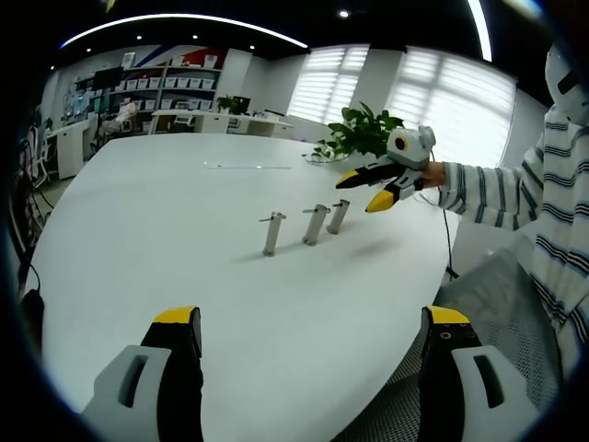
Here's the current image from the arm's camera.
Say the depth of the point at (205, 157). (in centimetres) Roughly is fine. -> 53 cm
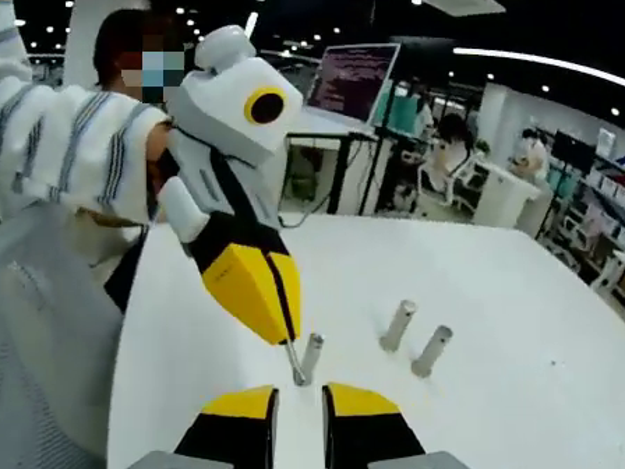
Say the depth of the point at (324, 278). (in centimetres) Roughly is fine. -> 43 cm
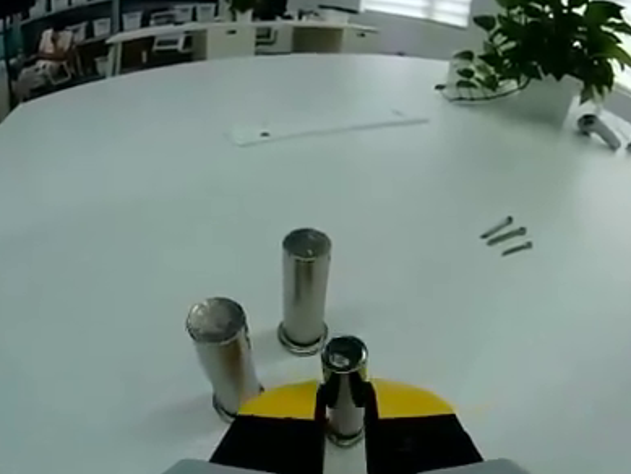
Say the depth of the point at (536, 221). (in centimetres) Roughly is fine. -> 28 cm
